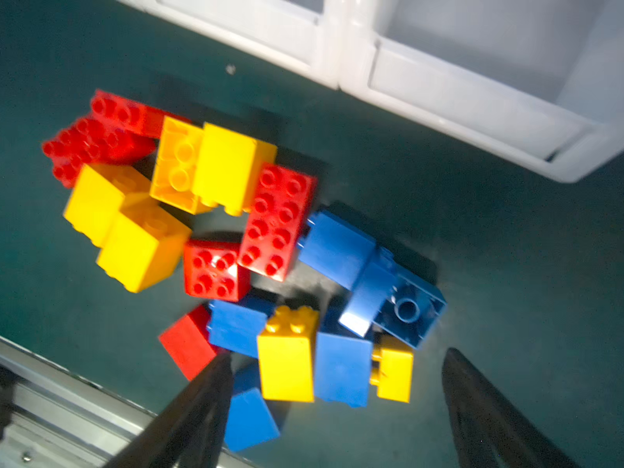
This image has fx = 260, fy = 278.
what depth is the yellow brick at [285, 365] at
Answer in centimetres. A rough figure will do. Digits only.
16
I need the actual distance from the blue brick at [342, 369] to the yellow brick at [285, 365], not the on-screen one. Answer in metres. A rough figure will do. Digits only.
0.03
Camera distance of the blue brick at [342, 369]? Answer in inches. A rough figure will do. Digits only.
6
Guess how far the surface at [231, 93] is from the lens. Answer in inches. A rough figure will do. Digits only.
7
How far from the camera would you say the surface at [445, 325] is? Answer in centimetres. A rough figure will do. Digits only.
17
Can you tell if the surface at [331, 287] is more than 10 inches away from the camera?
No.
